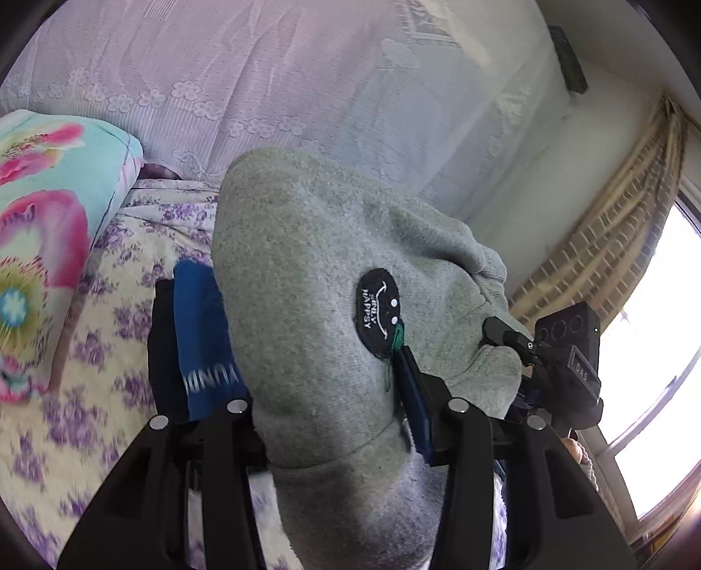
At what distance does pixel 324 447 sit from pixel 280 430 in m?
0.014

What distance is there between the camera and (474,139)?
569 mm

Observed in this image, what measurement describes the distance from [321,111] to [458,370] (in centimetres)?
49.0

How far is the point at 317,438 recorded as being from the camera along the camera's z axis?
0.069 metres

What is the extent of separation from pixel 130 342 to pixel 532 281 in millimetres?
934

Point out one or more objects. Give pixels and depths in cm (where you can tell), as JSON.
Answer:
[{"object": "lace-covered headboard", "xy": [307, 88]}, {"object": "bright flowered pillow", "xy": [44, 246]}, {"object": "folded grey pants", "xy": [307, 272], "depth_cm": 8.1}]

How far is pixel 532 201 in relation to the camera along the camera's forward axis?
0.803 m

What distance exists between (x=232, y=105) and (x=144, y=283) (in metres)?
0.334

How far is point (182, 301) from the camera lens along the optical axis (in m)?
0.214

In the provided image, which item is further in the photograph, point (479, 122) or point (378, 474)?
point (479, 122)

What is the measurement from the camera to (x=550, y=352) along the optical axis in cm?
14.2

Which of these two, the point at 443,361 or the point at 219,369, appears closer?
the point at 443,361

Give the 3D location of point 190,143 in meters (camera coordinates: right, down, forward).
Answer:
(-0.289, -0.269, 0.383)

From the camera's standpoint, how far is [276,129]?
16.84 inches

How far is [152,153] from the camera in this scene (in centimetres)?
35.8

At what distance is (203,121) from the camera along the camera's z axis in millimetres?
363

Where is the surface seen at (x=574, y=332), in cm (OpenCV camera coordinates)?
(22.1, 4.2, 18.9)
